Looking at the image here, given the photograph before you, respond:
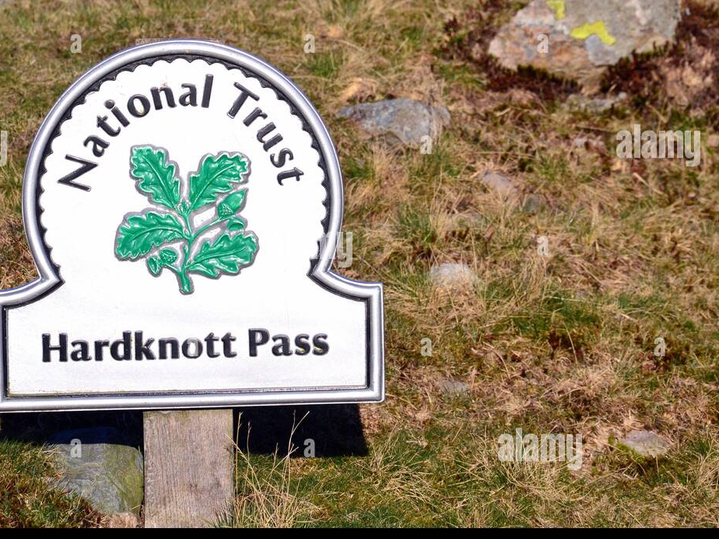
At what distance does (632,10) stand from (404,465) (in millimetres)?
5480

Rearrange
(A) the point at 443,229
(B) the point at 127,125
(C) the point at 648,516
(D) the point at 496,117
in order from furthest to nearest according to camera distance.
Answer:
(D) the point at 496,117
(A) the point at 443,229
(C) the point at 648,516
(B) the point at 127,125

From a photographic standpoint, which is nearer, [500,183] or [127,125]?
[127,125]

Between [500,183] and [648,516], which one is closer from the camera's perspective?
[648,516]

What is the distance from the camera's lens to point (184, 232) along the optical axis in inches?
167

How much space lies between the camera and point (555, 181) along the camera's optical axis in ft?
25.1

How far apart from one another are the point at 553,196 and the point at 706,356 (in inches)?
72.0

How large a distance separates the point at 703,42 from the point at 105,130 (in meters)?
6.80

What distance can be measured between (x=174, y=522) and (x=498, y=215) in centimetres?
369

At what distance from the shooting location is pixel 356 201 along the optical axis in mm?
7119

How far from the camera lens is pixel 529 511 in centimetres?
515

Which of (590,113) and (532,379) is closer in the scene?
(532,379)

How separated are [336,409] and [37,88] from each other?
13.5 ft

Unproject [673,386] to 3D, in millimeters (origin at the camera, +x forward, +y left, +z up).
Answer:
(6187, -2073, -778)

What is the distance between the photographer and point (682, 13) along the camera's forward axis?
9.37 m

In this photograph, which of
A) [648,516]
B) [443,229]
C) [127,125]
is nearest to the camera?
[127,125]

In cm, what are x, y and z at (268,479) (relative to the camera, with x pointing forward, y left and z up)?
(508, 51, -117)

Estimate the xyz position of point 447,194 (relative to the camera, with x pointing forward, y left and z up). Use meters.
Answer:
(7.28, -0.69, 0.59)

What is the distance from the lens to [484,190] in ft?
24.5

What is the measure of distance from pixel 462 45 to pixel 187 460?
5.74 meters

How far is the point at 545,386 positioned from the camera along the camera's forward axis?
6110 mm

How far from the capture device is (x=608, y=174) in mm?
7887

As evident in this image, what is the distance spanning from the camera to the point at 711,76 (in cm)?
881
